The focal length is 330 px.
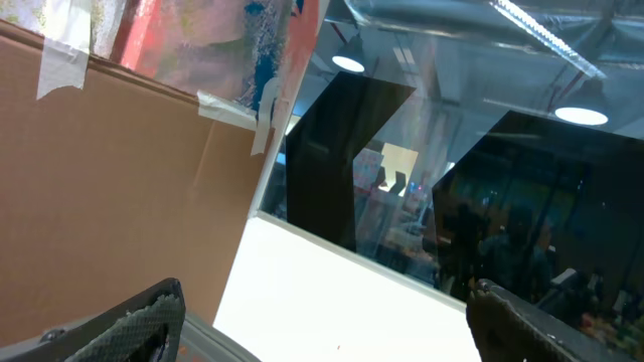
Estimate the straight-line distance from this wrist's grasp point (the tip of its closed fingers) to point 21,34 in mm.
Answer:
484

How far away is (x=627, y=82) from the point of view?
0.62 meters

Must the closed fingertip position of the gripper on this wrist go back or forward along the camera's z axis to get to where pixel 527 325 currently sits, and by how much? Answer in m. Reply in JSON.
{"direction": "back", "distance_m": 0.026}

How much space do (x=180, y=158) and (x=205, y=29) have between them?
239mm

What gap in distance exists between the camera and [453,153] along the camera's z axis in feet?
2.41

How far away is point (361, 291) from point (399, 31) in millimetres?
635

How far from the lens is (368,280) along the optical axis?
77.8 centimetres

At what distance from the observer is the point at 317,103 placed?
87.5 centimetres

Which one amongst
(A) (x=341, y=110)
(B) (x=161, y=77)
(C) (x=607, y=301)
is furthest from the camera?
(A) (x=341, y=110)

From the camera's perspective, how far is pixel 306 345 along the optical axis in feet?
2.64

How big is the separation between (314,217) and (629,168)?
664 mm

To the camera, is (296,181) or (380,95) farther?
(296,181)

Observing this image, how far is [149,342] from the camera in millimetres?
81

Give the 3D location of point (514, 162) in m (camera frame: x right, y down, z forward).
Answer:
(0.401, -0.040, 0.686)

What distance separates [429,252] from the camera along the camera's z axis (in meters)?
0.74

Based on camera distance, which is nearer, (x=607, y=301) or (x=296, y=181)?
(x=607, y=301)

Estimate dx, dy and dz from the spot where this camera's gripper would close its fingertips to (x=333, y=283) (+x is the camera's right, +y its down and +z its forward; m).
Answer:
(0.023, 0.216, 0.709)

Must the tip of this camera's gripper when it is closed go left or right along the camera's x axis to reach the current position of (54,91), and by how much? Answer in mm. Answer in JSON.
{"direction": "left", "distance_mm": 342}

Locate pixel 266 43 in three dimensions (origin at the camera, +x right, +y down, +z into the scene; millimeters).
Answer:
(-130, -306, 724)

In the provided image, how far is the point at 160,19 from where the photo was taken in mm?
503

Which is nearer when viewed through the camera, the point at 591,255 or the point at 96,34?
the point at 96,34

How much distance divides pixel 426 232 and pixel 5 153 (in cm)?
72.9

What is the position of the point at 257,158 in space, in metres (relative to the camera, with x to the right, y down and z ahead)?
(-0.172, -0.059, 0.834)

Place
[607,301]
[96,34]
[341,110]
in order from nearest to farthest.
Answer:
[96,34] → [607,301] → [341,110]

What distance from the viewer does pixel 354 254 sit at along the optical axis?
31.79 inches

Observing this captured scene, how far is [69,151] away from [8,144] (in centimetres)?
6.5

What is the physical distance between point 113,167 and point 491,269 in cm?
74.3
